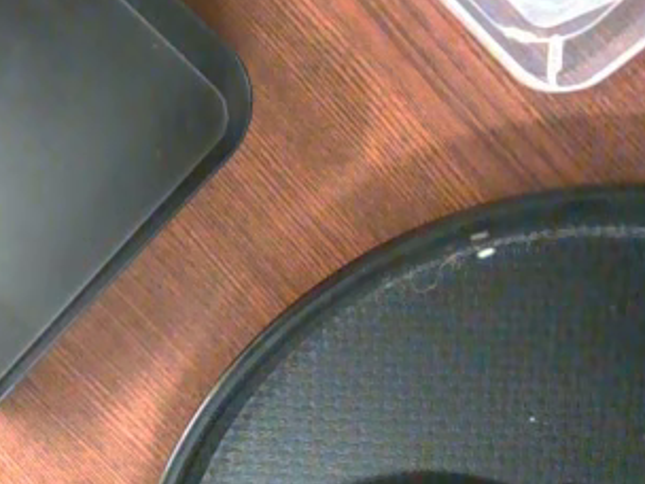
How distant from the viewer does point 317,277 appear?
274mm

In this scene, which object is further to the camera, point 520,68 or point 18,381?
point 520,68

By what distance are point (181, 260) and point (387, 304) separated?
0.270 feet

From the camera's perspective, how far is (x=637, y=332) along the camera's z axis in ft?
0.925

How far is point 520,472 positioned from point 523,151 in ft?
0.412

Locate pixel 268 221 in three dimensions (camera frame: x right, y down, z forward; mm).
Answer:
(-22, -8, 271)

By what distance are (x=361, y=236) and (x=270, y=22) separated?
89mm

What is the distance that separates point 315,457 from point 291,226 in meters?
0.093

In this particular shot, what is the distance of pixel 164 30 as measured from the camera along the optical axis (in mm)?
259

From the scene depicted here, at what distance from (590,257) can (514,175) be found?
43 mm

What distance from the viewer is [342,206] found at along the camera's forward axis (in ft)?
0.895

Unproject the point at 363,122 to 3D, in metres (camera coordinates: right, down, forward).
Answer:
(0.015, -0.045, 0.272)

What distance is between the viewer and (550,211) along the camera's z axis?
0.269 m

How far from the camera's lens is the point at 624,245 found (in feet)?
0.915

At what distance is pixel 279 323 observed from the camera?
0.263 metres

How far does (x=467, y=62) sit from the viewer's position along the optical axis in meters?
0.274

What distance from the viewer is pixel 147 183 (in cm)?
26.3

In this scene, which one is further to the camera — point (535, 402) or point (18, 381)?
point (535, 402)

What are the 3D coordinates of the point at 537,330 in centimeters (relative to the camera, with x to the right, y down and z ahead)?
(8.2, 3.5, 27.9)

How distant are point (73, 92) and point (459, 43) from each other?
0.148 metres
